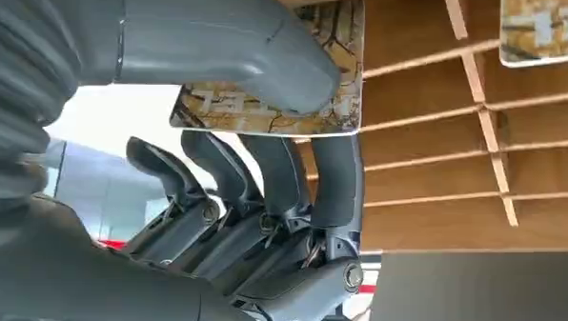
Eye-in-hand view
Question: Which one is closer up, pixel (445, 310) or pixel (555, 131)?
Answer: pixel (555, 131)

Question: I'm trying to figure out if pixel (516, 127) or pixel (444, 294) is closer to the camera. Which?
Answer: pixel (516, 127)

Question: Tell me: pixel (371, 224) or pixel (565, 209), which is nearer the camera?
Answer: pixel (565, 209)

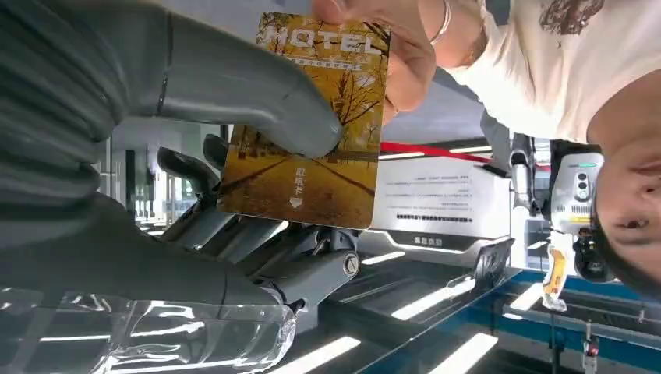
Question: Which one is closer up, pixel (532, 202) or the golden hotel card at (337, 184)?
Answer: the golden hotel card at (337, 184)

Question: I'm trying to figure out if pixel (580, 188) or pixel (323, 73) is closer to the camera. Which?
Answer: pixel (323, 73)

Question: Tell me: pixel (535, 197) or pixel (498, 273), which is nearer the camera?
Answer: pixel (535, 197)

